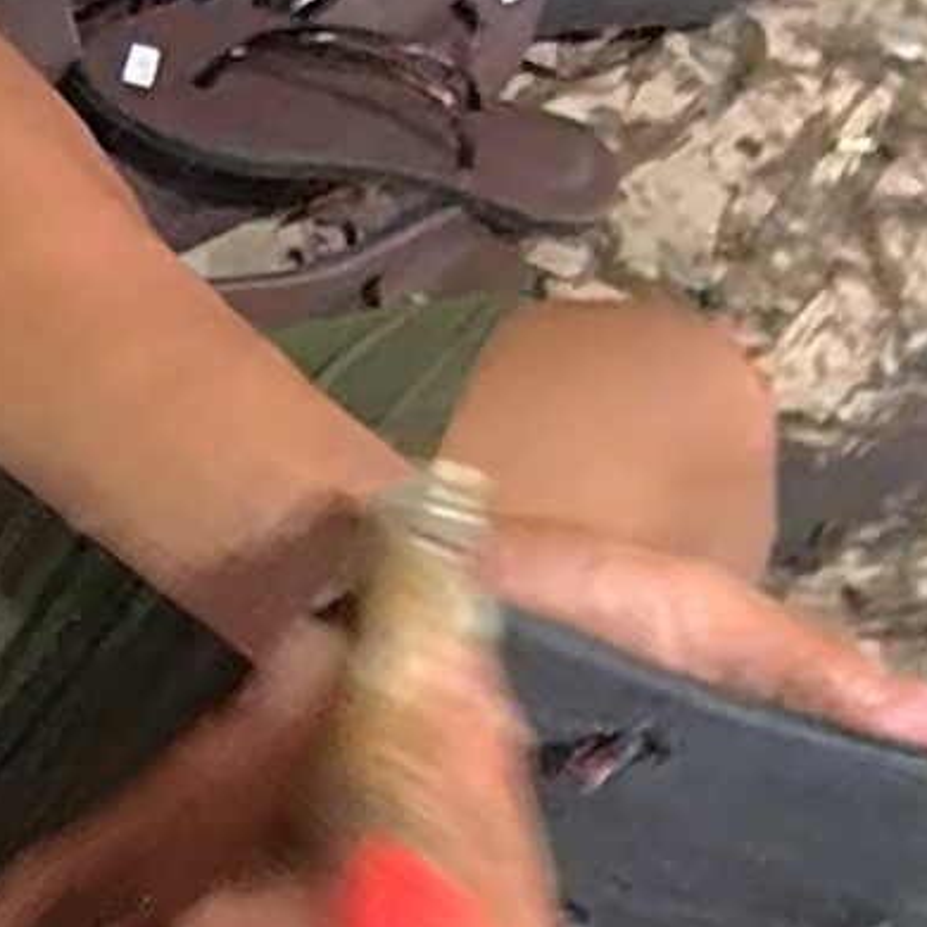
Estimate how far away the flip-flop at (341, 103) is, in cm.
67.3
